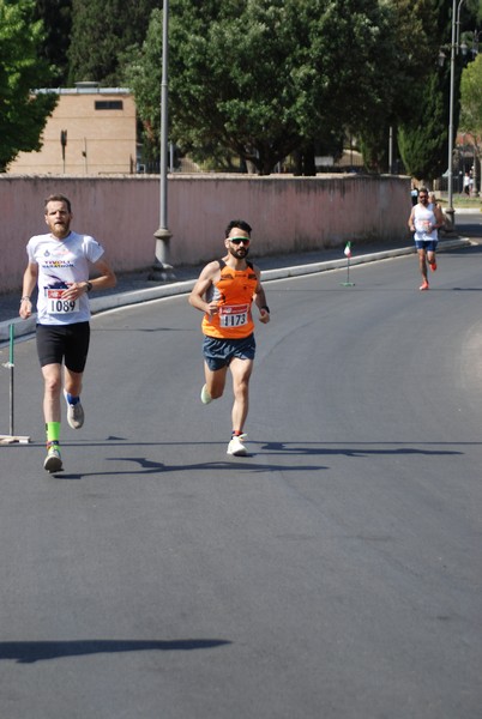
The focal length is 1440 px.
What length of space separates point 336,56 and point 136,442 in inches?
1283

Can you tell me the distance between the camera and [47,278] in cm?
1002

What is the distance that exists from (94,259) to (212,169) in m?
63.2

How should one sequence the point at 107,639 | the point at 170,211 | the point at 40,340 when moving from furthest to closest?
the point at 170,211 → the point at 40,340 → the point at 107,639

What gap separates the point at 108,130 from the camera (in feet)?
222

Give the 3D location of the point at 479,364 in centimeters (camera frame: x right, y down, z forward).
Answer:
(287, 7, 1733)

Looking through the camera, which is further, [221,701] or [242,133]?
[242,133]

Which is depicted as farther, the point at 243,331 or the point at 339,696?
the point at 243,331

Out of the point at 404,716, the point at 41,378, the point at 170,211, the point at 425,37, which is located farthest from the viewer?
the point at 425,37

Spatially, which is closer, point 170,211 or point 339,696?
point 339,696

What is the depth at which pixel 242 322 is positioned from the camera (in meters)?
10.8

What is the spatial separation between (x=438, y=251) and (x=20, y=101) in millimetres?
19781

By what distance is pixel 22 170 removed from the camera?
230 ft

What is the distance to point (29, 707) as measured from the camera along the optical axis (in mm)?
5238

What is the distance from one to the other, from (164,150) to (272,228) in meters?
9.65

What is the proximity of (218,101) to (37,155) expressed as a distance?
27.3m

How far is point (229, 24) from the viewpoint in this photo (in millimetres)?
42781

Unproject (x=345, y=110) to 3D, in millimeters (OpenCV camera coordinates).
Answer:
(3191, -7568, 43750)

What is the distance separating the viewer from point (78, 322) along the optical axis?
10.2 metres

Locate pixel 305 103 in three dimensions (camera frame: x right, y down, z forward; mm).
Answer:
(1843, -7353, 41312)

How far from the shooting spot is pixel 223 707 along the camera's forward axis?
17.2 feet

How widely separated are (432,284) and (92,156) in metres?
41.6

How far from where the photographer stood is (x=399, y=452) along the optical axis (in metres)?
11.2
